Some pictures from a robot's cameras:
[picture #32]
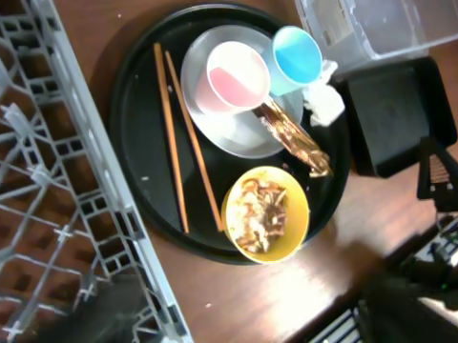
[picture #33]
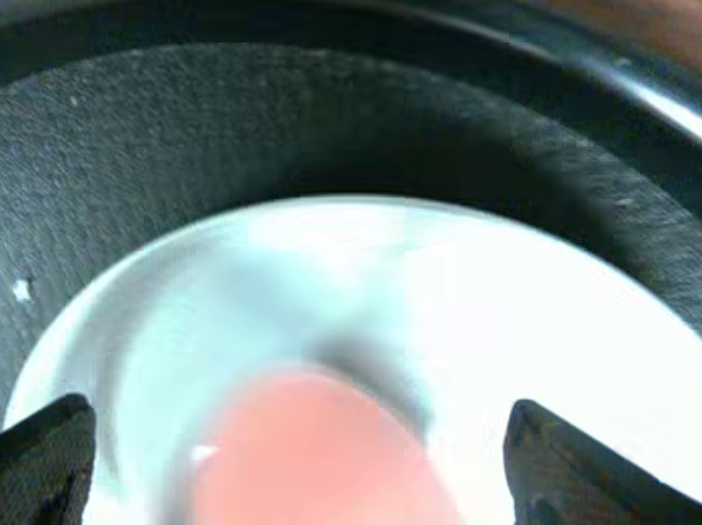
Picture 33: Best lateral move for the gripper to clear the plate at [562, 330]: left.
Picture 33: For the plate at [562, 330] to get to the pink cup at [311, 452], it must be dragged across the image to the left.
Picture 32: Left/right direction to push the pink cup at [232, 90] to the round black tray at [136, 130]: left.
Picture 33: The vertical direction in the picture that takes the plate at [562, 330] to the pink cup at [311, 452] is down.
